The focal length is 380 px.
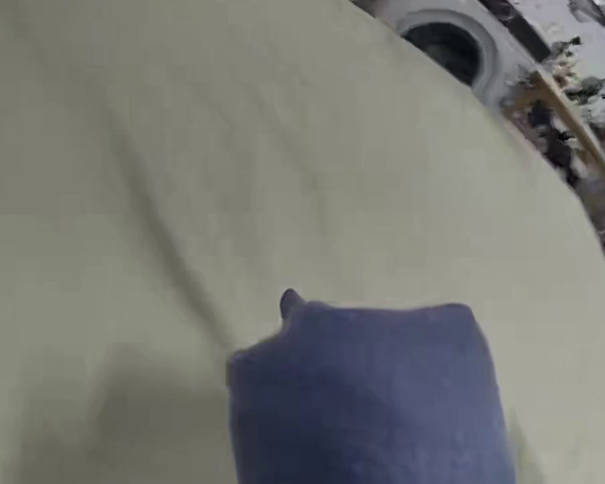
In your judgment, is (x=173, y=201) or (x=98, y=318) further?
(x=173, y=201)

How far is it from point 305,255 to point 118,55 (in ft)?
0.84

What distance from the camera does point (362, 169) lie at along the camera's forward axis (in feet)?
1.36

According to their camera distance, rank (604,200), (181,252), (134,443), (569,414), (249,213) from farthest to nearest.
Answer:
(604,200), (569,414), (249,213), (181,252), (134,443)

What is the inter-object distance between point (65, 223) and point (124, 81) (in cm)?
15.1

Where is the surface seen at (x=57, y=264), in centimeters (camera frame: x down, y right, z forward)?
(0.4, -14.4, 20.0)

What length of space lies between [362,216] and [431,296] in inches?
4.18

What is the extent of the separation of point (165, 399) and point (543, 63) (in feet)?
5.30

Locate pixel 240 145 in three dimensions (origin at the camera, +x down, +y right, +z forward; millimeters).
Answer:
(-85, -55, 331)

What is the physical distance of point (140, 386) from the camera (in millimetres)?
189

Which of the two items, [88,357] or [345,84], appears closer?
[88,357]

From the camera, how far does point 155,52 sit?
341 millimetres

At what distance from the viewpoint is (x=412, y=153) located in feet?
1.66

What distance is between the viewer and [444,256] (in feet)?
1.36

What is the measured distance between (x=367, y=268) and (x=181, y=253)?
6.39 inches

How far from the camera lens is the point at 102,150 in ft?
0.83

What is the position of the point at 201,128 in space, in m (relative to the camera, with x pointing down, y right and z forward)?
(-0.098, -0.086, 0.317)

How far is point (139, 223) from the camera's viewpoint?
9.51 inches

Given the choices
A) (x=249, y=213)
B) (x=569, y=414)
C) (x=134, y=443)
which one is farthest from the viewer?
(x=569, y=414)

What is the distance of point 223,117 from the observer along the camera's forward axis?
340 millimetres

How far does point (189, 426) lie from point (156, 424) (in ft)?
0.06

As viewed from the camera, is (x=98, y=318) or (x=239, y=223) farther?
(x=239, y=223)

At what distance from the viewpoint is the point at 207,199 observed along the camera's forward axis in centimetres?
28.1
